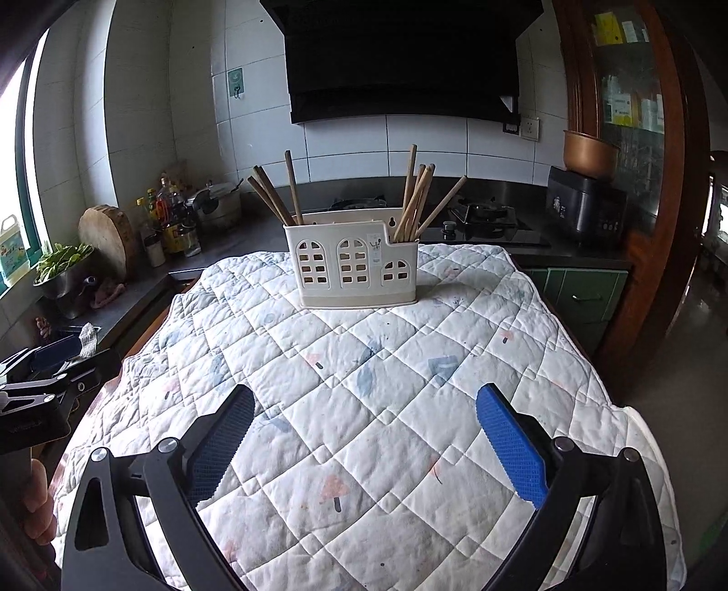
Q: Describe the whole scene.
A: This is a kitchen with tiled walls, a dark counter and a range hood over the stove. In front is a surface covered by a quilted cloth, with a plastic holder of wooden sticks standing on it. Bottles and a round wooden board are on the counter to the left, and a glass-fronted wooden cabinet is on the right.
Q: Along the viewing direction, how far away is the quilted white cloth at [355, 409] (cm)? Leave out the unit.
A: 29.2
Q: Which is the closer of the two, point [278, 426] or the black cooker at [587, 209]?
A: point [278, 426]
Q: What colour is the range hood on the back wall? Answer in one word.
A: Black
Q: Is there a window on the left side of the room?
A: Yes, there is a window at the left edge of the view.
